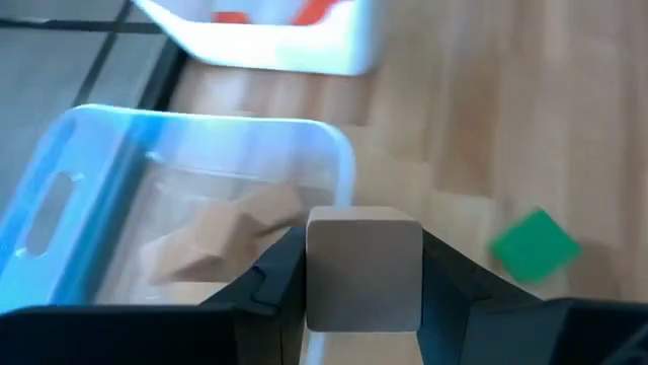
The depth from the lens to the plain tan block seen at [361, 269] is 8.7 cm.
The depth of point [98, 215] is 24.3 cm.
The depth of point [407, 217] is 9.1 cm.
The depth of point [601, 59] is 23.7 cm.
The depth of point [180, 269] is 22.8 cm.
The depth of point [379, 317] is 8.8 cm.
